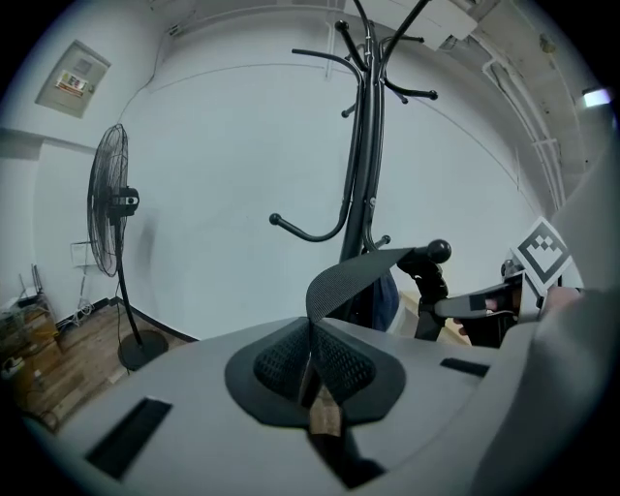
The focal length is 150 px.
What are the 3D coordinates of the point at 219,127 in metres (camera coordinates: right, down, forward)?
(-0.563, -0.735, 0.664)

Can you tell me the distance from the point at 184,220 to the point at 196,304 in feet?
1.844

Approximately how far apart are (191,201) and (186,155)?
32.2cm

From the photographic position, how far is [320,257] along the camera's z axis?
0.807 meters

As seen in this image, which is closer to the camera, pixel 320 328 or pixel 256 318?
pixel 320 328

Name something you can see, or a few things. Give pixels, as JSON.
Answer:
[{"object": "standing fan", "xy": [108, 208]}, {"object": "ball-tipped hook", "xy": [439, 253]}]

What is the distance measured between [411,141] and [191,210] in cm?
147.7

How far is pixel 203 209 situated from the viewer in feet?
2.395

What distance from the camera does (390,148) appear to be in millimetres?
748

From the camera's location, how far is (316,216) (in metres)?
0.773

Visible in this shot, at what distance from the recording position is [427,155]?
0.767m

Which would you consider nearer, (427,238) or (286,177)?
(286,177)

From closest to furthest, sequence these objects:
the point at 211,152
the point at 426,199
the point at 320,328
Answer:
the point at 320,328, the point at 211,152, the point at 426,199

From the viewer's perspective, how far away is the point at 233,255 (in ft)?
2.549

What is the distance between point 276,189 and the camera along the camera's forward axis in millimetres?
739

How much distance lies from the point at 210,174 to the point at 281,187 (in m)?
0.438

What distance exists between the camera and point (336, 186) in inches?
29.86

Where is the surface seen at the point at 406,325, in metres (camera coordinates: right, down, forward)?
(0.625, 0.516, 0.797)
